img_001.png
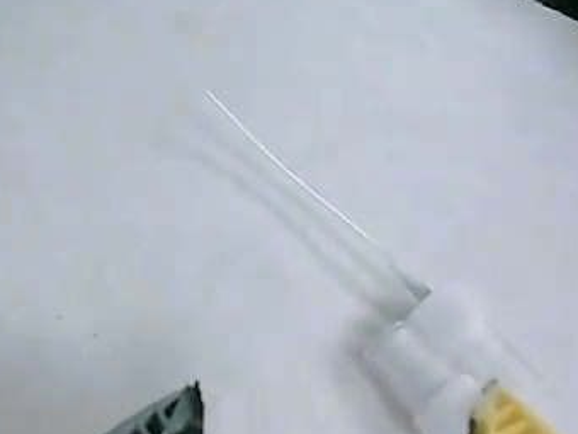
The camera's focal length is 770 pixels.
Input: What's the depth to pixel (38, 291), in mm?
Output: 233
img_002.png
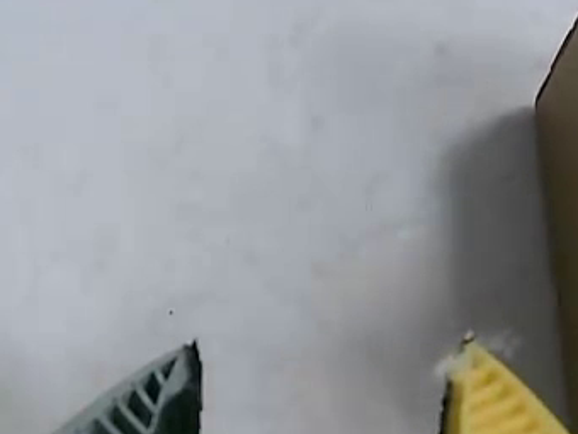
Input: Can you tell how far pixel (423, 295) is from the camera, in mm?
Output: 231
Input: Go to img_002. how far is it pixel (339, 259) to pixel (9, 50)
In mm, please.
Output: 138
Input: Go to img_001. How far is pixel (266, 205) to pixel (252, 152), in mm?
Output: 28
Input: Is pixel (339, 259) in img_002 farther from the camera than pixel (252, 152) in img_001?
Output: Nope.
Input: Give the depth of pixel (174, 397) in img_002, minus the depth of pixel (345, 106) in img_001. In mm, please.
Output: -219
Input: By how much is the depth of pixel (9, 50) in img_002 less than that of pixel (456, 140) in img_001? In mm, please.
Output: 65
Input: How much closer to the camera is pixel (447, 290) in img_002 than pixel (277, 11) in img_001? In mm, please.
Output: 131
